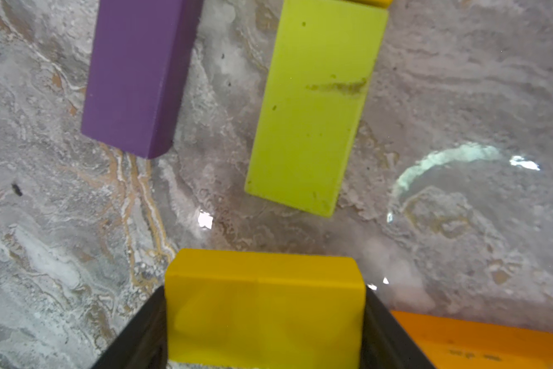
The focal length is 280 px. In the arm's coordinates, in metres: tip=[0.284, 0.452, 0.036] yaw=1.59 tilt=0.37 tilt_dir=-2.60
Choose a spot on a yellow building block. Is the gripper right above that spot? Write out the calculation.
Yellow building block: at (263, 313)
Where the gripper would land: (261, 303)
Error right in the picture ≈ 0.003 m
Error up in the picture ≈ 0.005 m (measured in the arm's xy plane; from this camera angle, the point appears below the landing spot)
Picture right, in the arm's axes = (cos(yaw), sin(yaw)) = (cos(1.59), sin(1.59)) = (-0.019, 1.000)
Picture up, in the arm's axes = (-sin(yaw), cos(yaw)) = (-1.000, -0.019)
Move = error right * picture right + error up * picture up = 0.003 * (-0.019, 1.000) + 0.005 * (-1.000, -0.019) = (-0.005, 0.003) m
New position = tip + move = (0.284, 0.452) + (-0.005, 0.003) = (0.279, 0.455) m
Distance to move = sqrt((-0.005)^2 + 0.003^2) = 0.006 m
Lined up (within 0.02 m)? 0.006 < 0.02, so yes
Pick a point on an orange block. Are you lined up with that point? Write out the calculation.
Orange block: at (530, 352)
Where the gripper would land: (261, 303)
Error right in the picture ≈ 0.087 m
Error up in the picture ≈ -0.012 m
Picture right, in the arm's axes = (cos(yaw), sin(yaw)) = (cos(1.59), sin(1.59)) = (-0.019, 1.000)
Picture up, in the arm's axes = (-sin(yaw), cos(yaw)) = (-1.000, -0.019)
Move = error right * picture right + error up * picture up = 0.087 * (-0.019, 1.000) + (-0.012) * (-1.000, -0.019) = (0.010, 0.087) m
New position = tip + move = (0.284, 0.452) + (0.010, 0.087) = (0.294, 0.539) m
Distance to move = sqrt(0.010^2 + 0.087^2) = 0.088 m
Lined up (within 0.02 m)? 0.088 >= 0.02, so no
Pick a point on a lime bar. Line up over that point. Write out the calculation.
Lime bar: at (313, 101)
Where the gripper would land: (261, 303)
Error right in the picture ≈ 0.015 m
Error up in the picture ≈ 0.064 m
Picture right, in the arm's axes = (cos(yaw), sin(yaw)) = (cos(1.59), sin(1.59)) = (-0.019, 1.000)
Picture up, in the arm's axes = (-sin(yaw), cos(yaw)) = (-1.000, -0.019)
Move = error right * picture right + error up * picture up = 0.015 * (-0.019, 1.000) + 0.064 * (-1.000, -0.019) = (-0.064, 0.014) m
New position = tip + move = (0.284, 0.452) + (-0.064, 0.014) = (0.220, 0.466) m
Distance to move = sqrt((-0.064)^2 + 0.014^2) = 0.066 m
Already lined up (within 0.02 m)? 0.066 >= 0.02, so no
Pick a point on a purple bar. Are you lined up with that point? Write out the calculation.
Purple bar: at (140, 48)
Where the gripper would land: (261, 303)
Error right in the picture ≈ -0.040 m
Error up in the picture ≈ 0.079 m
Picture right, in the arm's axes = (cos(yaw), sin(yaw)) = (cos(1.59), sin(1.59)) = (-0.019, 1.000)
Picture up, in the arm's axes = (-sin(yaw), cos(yaw)) = (-1.000, -0.019)
Move = error right * picture right + error up * picture up = -0.040 * (-0.019, 1.000) + 0.079 * (-1.000, -0.019) = (-0.078, -0.042) m
New position = tip + move = (0.284, 0.452) + (-0.078, -0.042) = (0.206, 0.410) m
Distance to move = sqrt((-0.078)^2 + (-0.042)^2) = 0.089 m
Lined up (within 0.02 m)? 0.089 >= 0.02, so no
